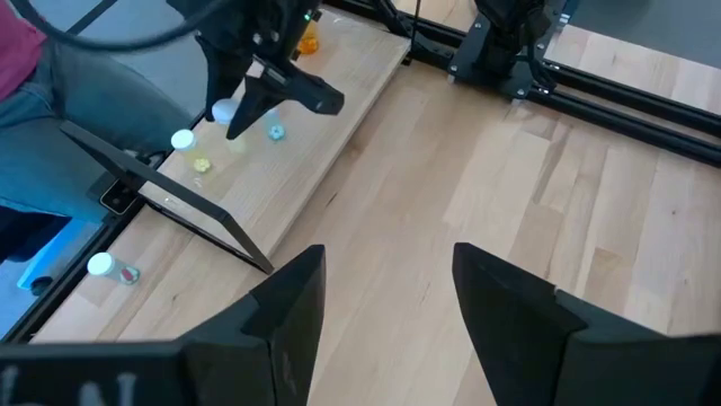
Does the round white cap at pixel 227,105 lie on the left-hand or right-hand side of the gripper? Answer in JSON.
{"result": "left"}
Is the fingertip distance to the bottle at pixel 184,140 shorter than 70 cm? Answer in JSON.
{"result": true}
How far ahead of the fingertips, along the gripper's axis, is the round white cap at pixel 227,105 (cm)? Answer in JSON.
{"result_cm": 26.9}
